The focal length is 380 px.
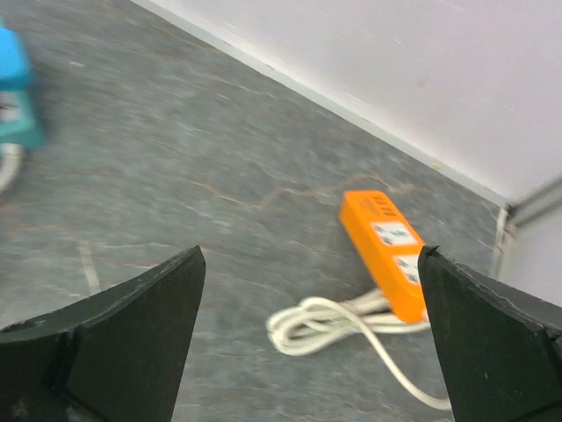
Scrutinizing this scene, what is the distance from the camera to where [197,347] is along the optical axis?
13.65 inches

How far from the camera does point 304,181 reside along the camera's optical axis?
438 mm

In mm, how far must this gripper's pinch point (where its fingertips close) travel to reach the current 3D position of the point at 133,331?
73

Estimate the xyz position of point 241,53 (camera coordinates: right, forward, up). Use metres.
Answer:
(-0.050, 0.505, 0.207)

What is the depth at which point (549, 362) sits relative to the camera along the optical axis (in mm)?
63

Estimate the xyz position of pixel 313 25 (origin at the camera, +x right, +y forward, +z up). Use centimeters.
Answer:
(3.9, 44.1, 21.7)

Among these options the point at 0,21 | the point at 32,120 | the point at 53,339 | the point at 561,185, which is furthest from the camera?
the point at 0,21

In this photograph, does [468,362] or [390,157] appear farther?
[390,157]

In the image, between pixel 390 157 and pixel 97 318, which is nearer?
pixel 97 318

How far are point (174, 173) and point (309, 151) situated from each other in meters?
0.157

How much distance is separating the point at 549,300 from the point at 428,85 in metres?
0.270

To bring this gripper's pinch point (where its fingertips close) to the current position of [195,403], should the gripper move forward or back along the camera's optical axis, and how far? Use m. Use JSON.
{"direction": "forward", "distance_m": 0.179}

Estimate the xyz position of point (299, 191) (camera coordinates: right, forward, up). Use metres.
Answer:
(0.021, 0.432, 0.022)

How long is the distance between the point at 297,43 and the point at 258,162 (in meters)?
0.163

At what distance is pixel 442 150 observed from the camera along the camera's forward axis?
489mm

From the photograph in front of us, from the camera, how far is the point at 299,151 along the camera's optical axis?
0.454m

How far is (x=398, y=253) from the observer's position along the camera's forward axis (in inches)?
13.01

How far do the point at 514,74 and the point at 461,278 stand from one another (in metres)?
0.360

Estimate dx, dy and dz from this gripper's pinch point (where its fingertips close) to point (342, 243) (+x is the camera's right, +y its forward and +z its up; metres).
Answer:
(0.057, 0.265, -0.018)

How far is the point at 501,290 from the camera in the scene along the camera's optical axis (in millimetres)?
94

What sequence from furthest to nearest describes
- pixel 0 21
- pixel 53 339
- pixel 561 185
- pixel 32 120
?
pixel 0 21, pixel 561 185, pixel 32 120, pixel 53 339

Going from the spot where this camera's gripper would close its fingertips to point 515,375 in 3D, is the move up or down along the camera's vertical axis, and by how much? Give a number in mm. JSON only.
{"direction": "down", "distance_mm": 17}

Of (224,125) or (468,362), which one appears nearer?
(468,362)

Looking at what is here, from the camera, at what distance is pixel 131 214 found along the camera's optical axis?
389 mm

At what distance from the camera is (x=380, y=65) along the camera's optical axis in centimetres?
43.9

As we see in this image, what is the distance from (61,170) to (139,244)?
0.112 metres

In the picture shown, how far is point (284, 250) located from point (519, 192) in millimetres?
333
